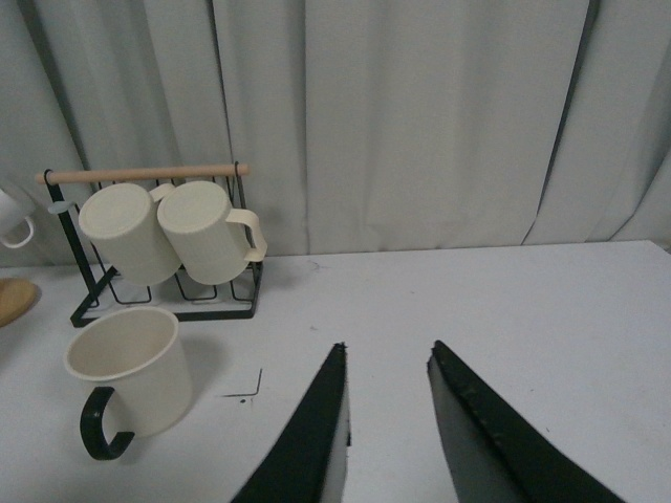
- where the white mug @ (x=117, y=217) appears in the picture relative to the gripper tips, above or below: Above.
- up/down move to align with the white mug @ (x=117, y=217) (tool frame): Down: 0.110 metres.
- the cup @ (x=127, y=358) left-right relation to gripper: Left.
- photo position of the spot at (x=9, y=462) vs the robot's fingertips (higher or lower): Lower.
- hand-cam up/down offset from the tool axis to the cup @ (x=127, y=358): Down: 0.228 metres.
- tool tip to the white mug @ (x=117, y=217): 0.406 metres.
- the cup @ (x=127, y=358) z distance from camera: 0.416 metres.
